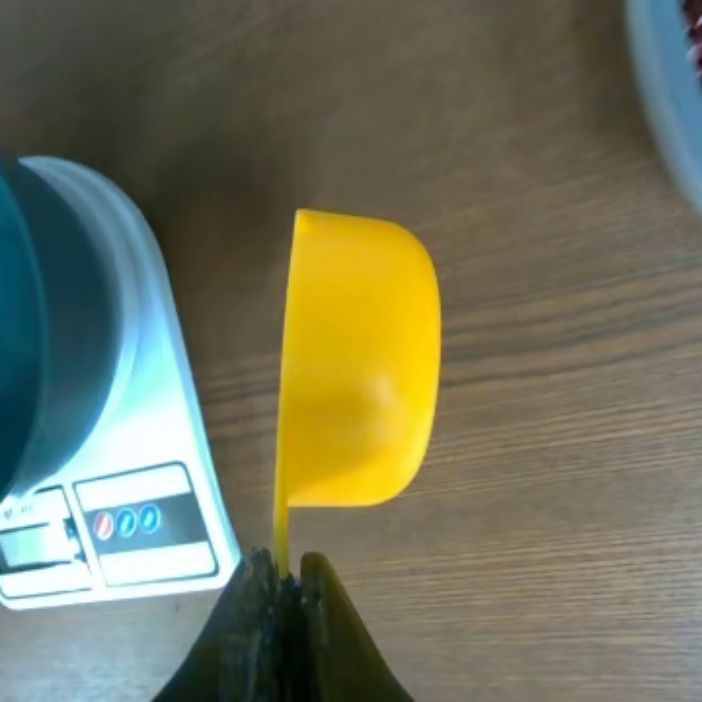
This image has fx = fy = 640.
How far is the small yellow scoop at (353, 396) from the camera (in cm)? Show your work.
Actual size ≈ 2.7 cm
Edge pixels: (282, 391), (433, 402)
Size in pixels = √((433 - 282)² + (402 - 391)²) = 151 px
Distance from the camera = focal length × actual size / size in pixels = 640 × 2.7 / 151 = 11.4 cm
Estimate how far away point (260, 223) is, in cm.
29.0
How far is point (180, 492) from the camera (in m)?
0.289
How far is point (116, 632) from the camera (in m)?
0.333
